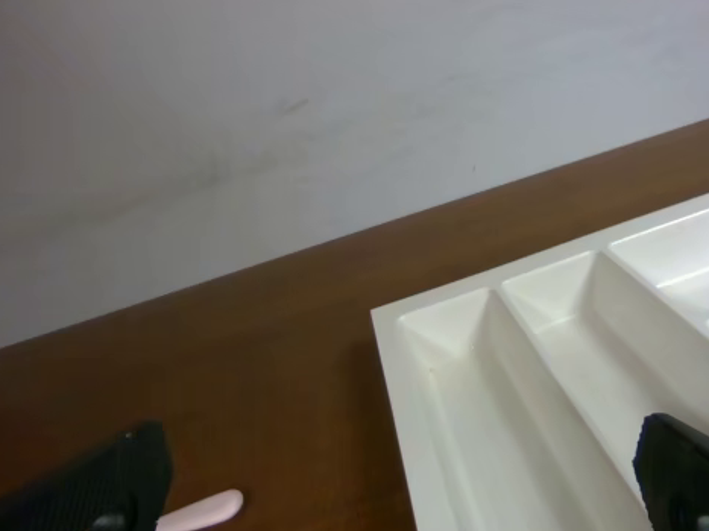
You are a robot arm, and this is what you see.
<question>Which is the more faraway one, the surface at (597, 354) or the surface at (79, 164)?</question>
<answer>The surface at (79, 164)</answer>
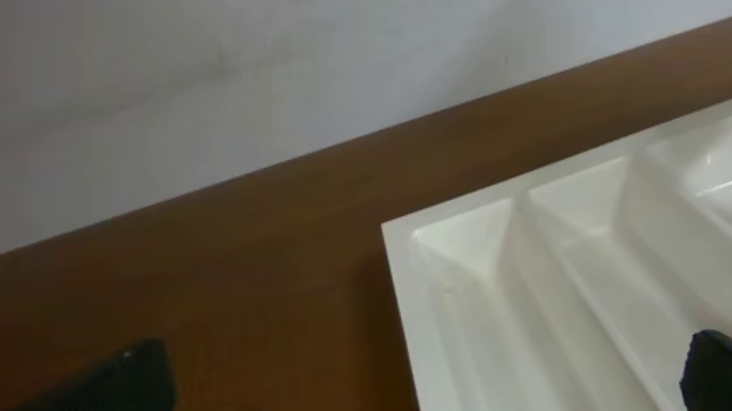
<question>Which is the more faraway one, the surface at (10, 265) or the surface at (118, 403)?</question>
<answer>The surface at (10, 265)</answer>
